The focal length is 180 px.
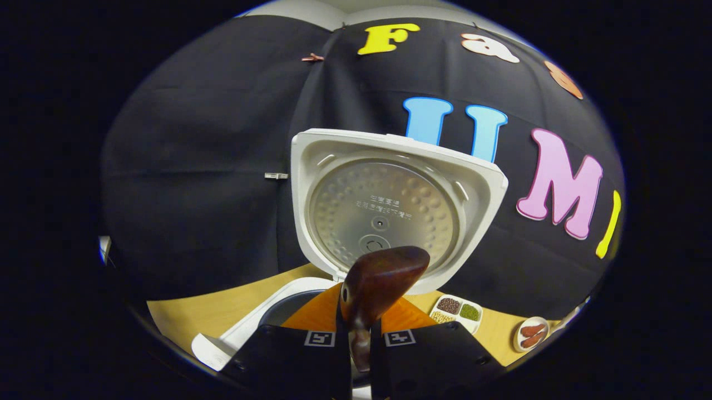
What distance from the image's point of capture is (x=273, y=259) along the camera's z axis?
0.983m

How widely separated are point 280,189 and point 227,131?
1.514 ft

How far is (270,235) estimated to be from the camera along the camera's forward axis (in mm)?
933

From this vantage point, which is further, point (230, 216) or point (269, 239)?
point (269, 239)

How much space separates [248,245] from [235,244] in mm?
85

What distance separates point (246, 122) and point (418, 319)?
3.019ft

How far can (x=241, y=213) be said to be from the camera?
2.494ft

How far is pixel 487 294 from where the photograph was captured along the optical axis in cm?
47.0

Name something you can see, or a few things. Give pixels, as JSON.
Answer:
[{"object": "small plate", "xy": [532, 332]}]

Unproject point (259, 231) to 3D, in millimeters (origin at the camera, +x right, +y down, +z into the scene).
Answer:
(-541, 169, 872)

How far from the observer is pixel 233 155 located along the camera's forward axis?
63.8 cm

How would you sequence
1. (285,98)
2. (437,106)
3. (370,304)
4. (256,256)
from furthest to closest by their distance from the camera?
1. (256,256)
2. (285,98)
3. (437,106)
4. (370,304)

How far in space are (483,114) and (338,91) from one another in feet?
2.118

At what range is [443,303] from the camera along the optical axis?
15.31 inches

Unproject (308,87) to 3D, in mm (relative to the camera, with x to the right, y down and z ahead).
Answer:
(-261, -722, 739)

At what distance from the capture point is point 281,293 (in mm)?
312

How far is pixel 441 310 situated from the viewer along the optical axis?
0.359 metres

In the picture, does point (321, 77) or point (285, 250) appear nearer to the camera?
point (321, 77)
